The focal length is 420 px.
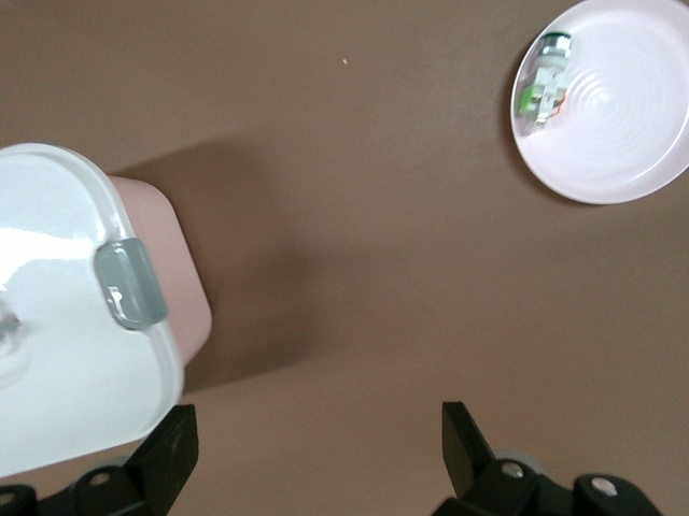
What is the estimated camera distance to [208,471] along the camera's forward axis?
0.497m

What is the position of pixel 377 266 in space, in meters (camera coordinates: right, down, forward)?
(0.032, 0.007, 0.440)

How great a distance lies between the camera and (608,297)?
426 millimetres

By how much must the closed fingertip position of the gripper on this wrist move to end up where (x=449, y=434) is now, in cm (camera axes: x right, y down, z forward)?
(4.5, -0.2, -2.7)

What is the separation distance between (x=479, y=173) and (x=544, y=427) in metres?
0.287

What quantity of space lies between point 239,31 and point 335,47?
9.7 centimetres

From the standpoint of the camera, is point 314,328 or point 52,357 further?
point 314,328

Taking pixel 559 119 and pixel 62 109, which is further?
pixel 62 109

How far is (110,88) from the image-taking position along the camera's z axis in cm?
42.9

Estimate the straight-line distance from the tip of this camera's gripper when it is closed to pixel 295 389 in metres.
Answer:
0.323

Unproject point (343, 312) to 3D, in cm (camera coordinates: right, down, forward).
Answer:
(-0.3, 5.7, 45.1)

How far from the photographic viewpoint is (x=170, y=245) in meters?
0.394

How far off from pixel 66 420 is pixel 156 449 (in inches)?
10.82

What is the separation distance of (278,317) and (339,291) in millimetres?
74

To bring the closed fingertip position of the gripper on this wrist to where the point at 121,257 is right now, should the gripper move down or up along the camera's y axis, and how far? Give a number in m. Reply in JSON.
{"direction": "up", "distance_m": 0.061}

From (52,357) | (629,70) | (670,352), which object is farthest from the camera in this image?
(670,352)

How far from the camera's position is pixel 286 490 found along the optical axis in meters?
0.494

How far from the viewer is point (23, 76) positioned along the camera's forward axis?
433 millimetres

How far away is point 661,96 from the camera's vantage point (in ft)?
1.272

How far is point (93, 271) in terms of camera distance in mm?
298

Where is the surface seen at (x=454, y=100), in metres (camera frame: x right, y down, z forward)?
(0.106, -0.156, 0.406)

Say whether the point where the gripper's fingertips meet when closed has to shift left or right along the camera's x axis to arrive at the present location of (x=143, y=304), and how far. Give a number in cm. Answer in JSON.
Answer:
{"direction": "left", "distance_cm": 13.6}

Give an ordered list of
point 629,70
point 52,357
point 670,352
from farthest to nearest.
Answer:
point 670,352 → point 629,70 → point 52,357

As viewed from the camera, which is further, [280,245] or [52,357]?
[280,245]

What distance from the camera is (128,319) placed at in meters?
0.300

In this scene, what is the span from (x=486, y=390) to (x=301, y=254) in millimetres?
250

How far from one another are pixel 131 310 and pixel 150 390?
0.065 metres
